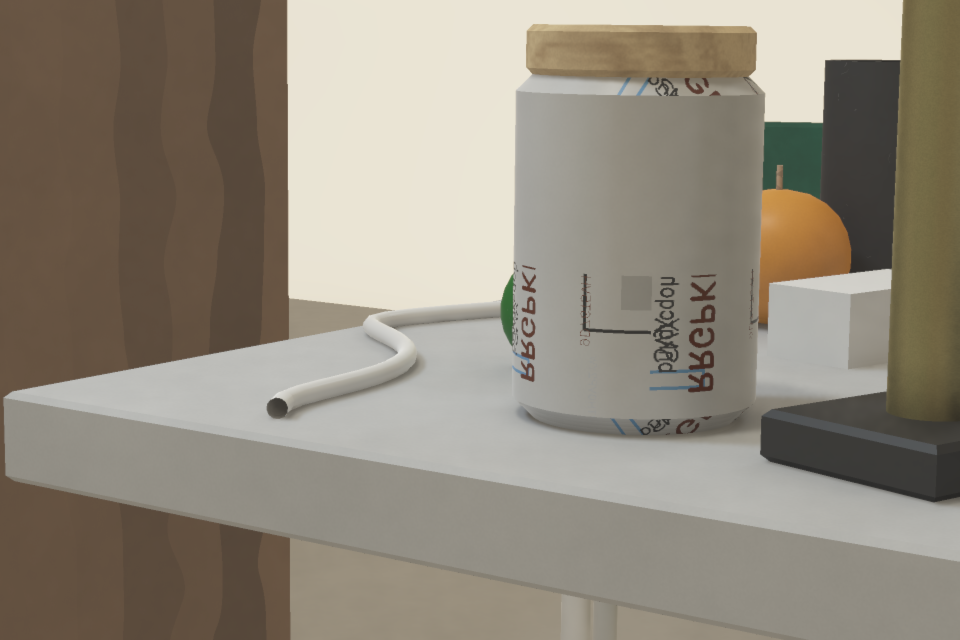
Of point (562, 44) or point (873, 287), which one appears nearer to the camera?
point (562, 44)

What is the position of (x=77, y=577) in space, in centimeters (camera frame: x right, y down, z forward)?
(-23.4, 15.0, 113.4)

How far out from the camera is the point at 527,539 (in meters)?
0.523

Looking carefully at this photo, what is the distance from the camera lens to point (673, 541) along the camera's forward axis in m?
0.496

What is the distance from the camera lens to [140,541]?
1174 mm

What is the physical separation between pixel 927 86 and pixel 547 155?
0.115 metres

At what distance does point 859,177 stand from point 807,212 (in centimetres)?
4.6

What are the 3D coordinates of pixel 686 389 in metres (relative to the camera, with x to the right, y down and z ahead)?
(0.061, 0.020, 0.574)

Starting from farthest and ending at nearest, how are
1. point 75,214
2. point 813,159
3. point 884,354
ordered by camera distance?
point 813,159 → point 75,214 → point 884,354

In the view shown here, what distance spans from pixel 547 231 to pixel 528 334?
33 mm

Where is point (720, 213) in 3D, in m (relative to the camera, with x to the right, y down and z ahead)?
(0.070, -0.031, 0.571)

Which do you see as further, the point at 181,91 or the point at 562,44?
the point at 181,91

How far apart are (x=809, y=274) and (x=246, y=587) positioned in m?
0.592

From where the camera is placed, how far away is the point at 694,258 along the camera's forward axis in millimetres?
568

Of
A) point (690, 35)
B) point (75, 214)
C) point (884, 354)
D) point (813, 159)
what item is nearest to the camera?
point (690, 35)

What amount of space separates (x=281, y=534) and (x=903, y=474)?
0.604ft

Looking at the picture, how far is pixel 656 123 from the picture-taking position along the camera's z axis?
0.560m

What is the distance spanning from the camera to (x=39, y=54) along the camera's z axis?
1074mm

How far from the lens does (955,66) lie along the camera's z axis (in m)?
0.514

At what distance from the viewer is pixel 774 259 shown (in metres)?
0.770

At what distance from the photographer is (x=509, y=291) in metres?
0.675

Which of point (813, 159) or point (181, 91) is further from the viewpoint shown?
point (813, 159)

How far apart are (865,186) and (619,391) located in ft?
0.907
